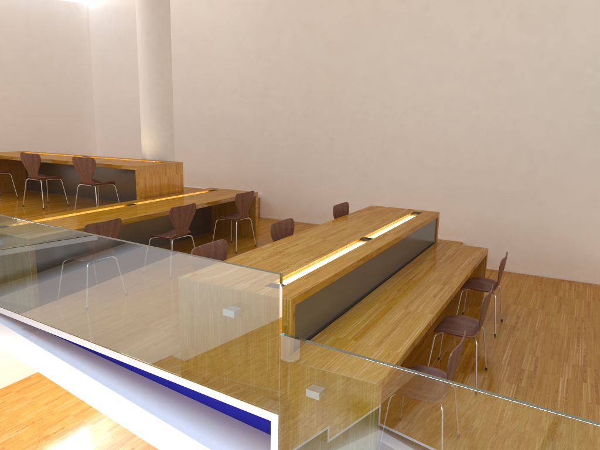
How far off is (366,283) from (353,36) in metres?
4.46

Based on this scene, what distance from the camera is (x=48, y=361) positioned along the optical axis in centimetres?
383

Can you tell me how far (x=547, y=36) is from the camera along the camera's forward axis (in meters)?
5.96

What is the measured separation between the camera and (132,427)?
338 cm

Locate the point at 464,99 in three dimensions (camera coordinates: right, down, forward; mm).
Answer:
(2065, -1573, 6505)

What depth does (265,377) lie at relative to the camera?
2754mm

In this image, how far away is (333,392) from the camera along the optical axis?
2527 millimetres

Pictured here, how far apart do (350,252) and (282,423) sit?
1382 mm

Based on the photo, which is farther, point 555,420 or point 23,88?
point 23,88

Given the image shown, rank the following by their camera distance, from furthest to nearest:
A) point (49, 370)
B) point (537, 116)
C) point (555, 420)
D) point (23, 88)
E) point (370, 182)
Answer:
point (23, 88) → point (370, 182) → point (537, 116) → point (49, 370) → point (555, 420)

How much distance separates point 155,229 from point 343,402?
13.9 ft

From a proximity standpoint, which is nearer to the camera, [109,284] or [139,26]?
[109,284]

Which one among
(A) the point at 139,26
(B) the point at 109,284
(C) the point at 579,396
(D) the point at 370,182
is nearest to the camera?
(B) the point at 109,284

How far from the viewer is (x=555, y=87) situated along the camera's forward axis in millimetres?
6007

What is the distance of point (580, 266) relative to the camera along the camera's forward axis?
6197 millimetres

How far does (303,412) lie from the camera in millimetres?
2645

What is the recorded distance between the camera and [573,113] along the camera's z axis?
597 centimetres

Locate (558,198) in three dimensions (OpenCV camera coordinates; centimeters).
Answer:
(308, -32, 619)

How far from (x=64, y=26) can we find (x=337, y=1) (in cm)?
494

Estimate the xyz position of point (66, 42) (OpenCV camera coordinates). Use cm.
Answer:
(-404, -316, 900)

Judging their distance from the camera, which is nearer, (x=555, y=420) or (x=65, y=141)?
(x=555, y=420)

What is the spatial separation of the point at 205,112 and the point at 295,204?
216cm

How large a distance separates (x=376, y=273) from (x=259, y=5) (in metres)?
5.31
